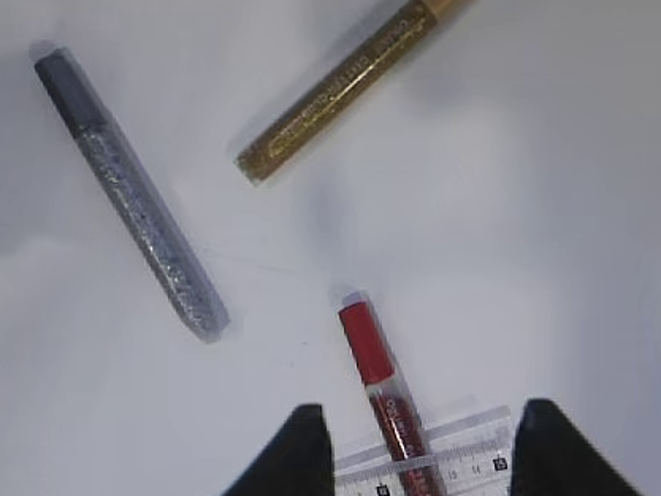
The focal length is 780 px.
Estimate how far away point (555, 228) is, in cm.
32.1
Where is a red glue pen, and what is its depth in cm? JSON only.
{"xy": [381, 377], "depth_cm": 31.9}
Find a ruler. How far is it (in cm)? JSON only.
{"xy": [473, 446], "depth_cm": 32.3}
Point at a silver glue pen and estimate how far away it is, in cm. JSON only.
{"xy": [106, 149], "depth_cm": 31.5}
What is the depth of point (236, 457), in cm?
33.6
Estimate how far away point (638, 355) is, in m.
0.324
